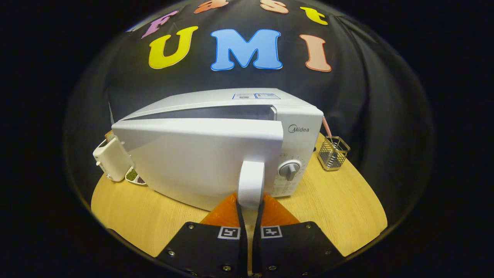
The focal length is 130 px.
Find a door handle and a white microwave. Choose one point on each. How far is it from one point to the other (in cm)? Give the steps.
Door handle: at (251, 183), depth ≈ 10.7 cm
White microwave: at (216, 154), depth ≈ 12.5 cm
Gap in the image plane ≈ 4.5 cm
Depth gap = 12.5 - 10.7 = 1.8 cm
Total distance = √(gap in the image plane² + depth gap²) = √(4.5² + 1.8²) = 4.8 cm
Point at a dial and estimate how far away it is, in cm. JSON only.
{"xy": [289, 170], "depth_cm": 20.4}
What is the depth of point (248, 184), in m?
0.107
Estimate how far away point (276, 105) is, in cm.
16.5
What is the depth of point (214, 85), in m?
0.535
